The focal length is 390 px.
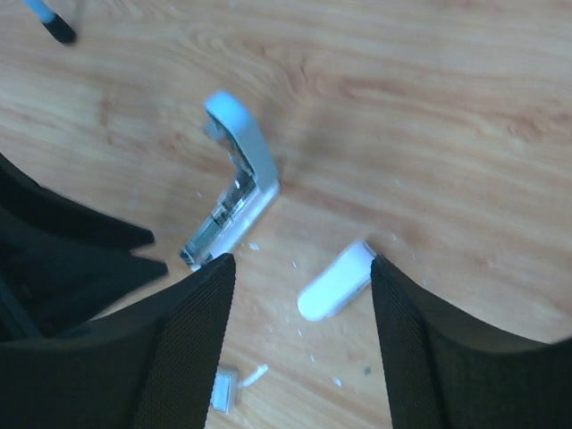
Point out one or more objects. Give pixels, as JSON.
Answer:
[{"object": "stapler", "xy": [233, 183]}]

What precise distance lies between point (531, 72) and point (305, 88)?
170 mm

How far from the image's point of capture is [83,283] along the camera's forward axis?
235 mm

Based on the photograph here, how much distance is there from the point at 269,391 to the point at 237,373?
3.1 cm

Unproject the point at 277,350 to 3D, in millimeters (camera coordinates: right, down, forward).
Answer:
(-6, 110, 312)

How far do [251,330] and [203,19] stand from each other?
0.283m

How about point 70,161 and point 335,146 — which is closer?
point 335,146

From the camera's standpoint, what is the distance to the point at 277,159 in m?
0.323

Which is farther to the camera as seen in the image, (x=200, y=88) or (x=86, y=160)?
(x=86, y=160)

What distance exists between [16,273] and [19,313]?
2.0cm

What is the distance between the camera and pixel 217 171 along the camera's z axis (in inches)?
13.48

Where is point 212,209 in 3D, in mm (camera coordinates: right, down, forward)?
(-63, -4, 342)

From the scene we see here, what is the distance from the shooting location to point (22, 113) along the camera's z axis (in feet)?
1.412

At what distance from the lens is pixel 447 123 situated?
0.277 meters

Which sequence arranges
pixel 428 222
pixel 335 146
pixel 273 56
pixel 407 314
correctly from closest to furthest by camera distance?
pixel 407 314 → pixel 428 222 → pixel 335 146 → pixel 273 56

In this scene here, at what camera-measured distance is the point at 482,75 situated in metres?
0.270

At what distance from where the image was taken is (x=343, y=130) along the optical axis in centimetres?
30.5

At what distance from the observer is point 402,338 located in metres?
0.091
